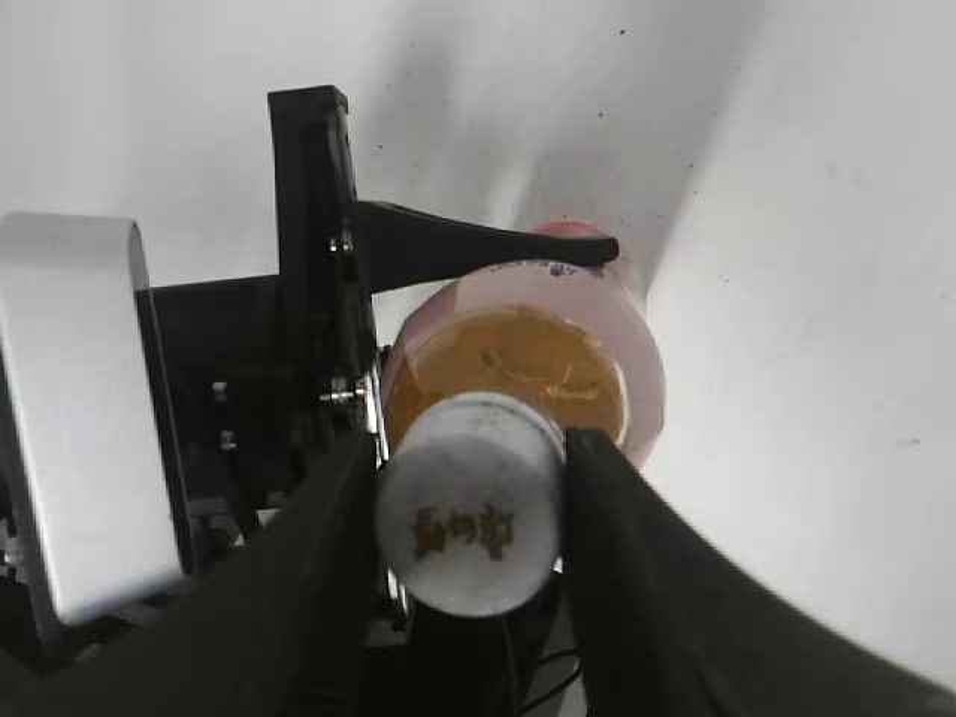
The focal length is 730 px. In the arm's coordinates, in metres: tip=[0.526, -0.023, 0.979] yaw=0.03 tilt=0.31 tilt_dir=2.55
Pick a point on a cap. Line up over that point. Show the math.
Cap: pixel (471, 516)
Going straight down, the gripper lands at: (474, 484)
Gap right in the image ~ 0.004 m
Gap up in the image ~ 0.006 m, ignoring height (the point only appears below the landing spot because of the viewpoint)
Image right, in the arm's axes = (cos(yaw), sin(yaw)) = (cos(0.03), sin(0.03)) = (1.000, 0.030)
Image up, in the arm's axes = (-sin(yaw), cos(yaw)) = (-0.030, 1.000)
Move = gap right * image right + gap up * image up = 0.004 * (1.000, 0.030) + 0.006 * (-0.030, 1.000) = (0.004, 0.006) m
New position = tip + move = (0.526, -0.023) + (0.004, 0.006) = (0.530, -0.017) m
Distance to move = sqrt(0.004**2 + 0.006**2) = 0.007 m
Lined up to begin with (within 0.02 m)? 0.007 < 0.02, so yes
